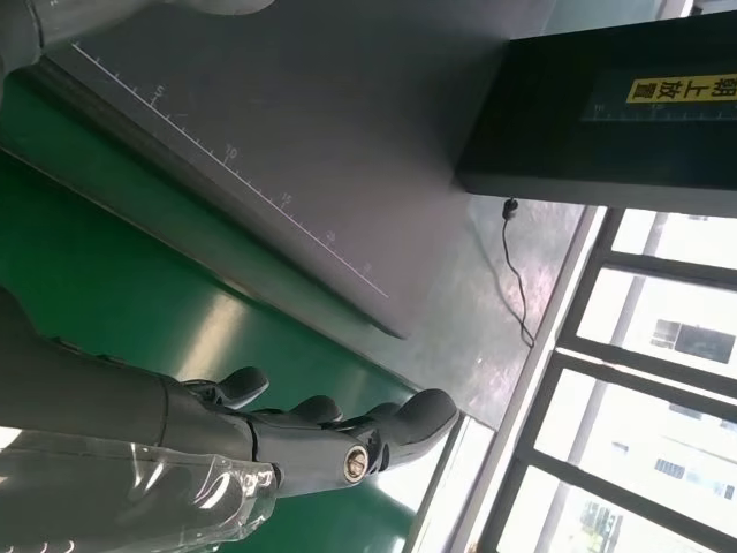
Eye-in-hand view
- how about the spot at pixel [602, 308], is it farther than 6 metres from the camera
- No
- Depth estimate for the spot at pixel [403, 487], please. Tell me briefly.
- 0.64 metres.
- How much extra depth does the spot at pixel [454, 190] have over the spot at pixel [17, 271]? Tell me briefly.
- Around 0.22 metres deeper.
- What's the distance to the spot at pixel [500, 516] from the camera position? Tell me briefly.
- The depth is 2.32 metres.
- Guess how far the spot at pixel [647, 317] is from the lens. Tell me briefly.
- Approximately 2.58 metres.
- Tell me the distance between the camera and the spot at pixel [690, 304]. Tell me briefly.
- Roughly 2.53 metres.
